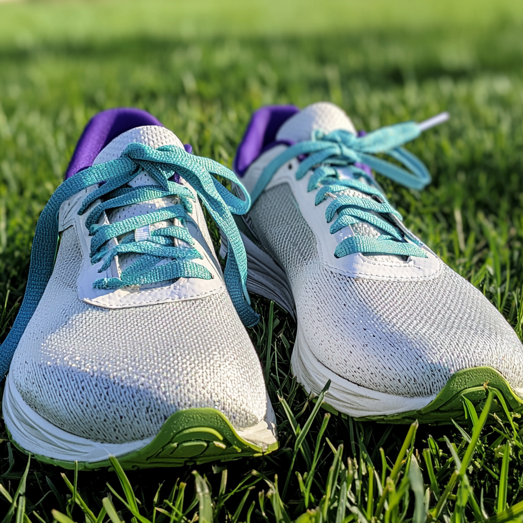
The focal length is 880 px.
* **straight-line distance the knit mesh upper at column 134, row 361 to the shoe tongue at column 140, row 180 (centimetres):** 11
